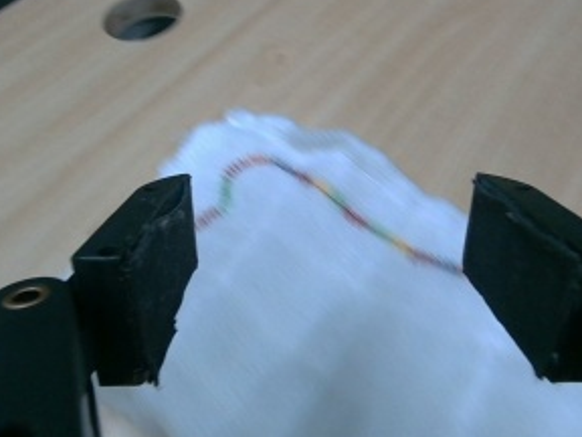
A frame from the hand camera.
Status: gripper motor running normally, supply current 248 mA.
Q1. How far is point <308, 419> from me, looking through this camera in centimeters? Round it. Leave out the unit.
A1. 15

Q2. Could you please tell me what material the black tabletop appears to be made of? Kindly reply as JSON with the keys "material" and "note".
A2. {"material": "wood", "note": "The tabletop is not black; it is a light brown, wood-grained surface."}

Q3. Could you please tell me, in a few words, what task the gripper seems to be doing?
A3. Picking up or handling a cloth

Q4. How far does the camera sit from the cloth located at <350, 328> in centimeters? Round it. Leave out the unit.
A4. 16

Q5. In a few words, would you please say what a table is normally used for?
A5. Holding things or working on

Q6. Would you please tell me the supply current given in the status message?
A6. The supply current is 248 mA.

